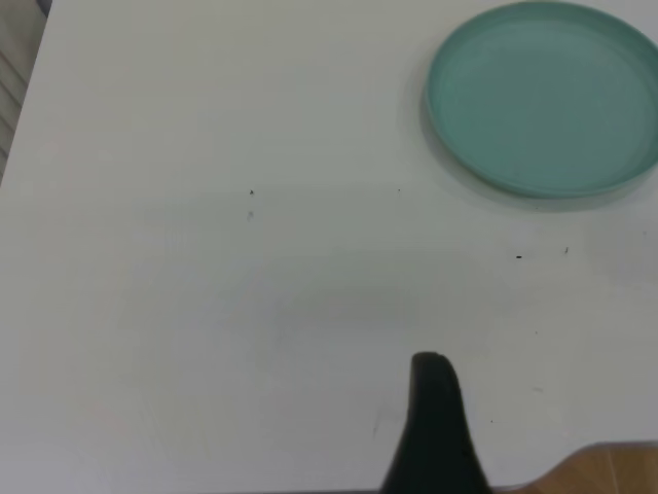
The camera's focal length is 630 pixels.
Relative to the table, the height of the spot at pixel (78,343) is 0.0 inches.
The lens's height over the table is 16.6 inches.
